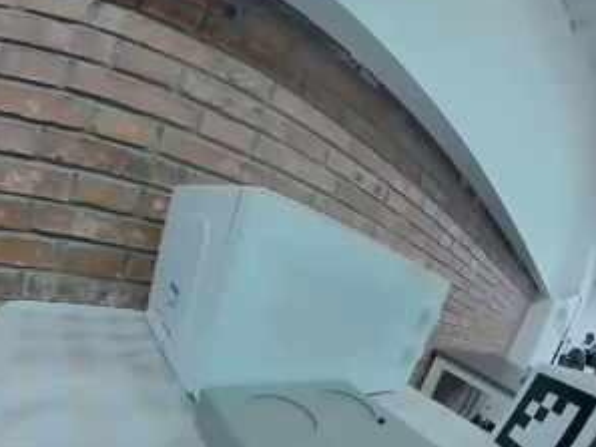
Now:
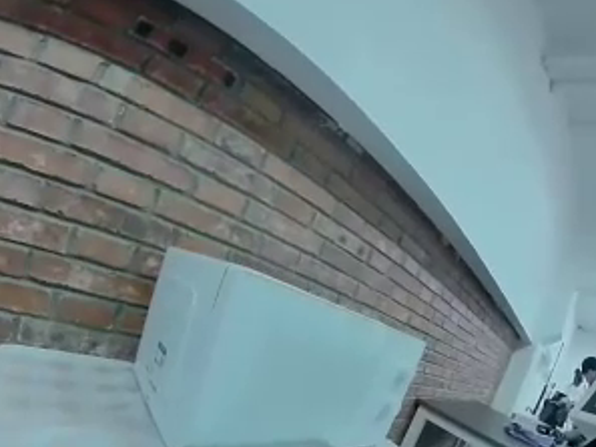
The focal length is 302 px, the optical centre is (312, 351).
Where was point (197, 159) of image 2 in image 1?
[201, 93]
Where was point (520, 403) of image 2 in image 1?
[536, 357]
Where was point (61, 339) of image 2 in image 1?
[68, 291]
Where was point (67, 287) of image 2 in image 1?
[71, 236]
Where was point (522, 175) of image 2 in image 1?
[544, 117]
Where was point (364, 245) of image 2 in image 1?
[381, 184]
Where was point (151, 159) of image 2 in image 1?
[152, 96]
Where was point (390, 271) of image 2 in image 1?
[408, 213]
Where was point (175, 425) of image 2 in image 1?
[192, 367]
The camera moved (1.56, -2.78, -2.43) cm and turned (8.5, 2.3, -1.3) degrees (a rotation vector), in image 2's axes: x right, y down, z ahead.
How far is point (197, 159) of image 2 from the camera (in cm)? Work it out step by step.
Match in image 1: (201, 93)
Lens distortion: too large to triangulate
Depth ≈ 52.5 cm
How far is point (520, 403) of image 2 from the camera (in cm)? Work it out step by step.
Match in image 1: (536, 357)
Lens distortion: too large to triangulate
Depth ≈ 264.9 cm
